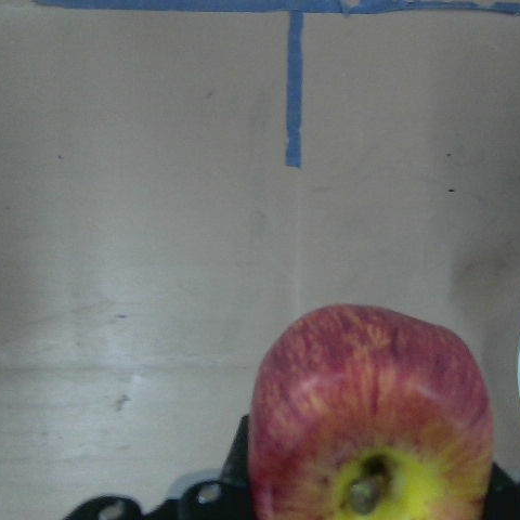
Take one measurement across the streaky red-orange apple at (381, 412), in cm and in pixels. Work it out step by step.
Physical size: about 5.6 cm
Edge pixels: (250, 412), (490, 412)
Apparent size = 490 - 250 = 240 px
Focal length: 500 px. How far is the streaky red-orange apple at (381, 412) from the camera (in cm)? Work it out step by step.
Depth = focal length * physical size / apparent size = 500 * 5.6 / 240 = 11.7 cm
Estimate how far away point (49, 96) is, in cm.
31.9
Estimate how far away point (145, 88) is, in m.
0.32
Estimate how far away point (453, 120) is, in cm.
33.6
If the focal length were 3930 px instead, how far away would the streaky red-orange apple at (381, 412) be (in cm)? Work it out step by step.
Depth = focal length * physical size / apparent size = 3930 * 5.6 / 240 = 91.7 cm
